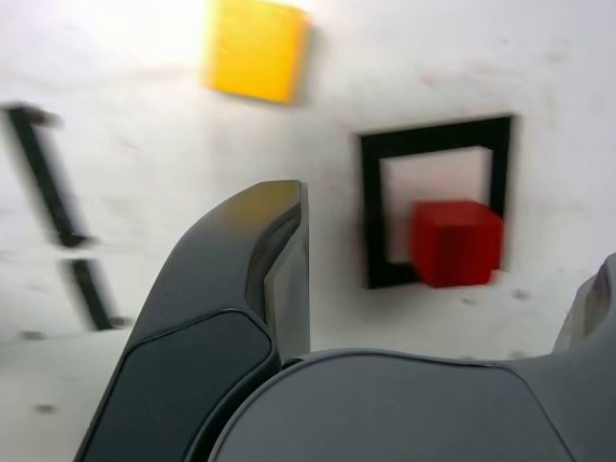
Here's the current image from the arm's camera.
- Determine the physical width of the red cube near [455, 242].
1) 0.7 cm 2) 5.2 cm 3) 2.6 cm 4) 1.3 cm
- 2
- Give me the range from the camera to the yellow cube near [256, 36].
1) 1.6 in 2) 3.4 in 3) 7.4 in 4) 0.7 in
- 3
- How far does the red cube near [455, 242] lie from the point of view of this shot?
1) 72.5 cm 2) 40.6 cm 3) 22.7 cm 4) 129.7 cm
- 3
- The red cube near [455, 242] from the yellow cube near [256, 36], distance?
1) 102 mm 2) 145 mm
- 2
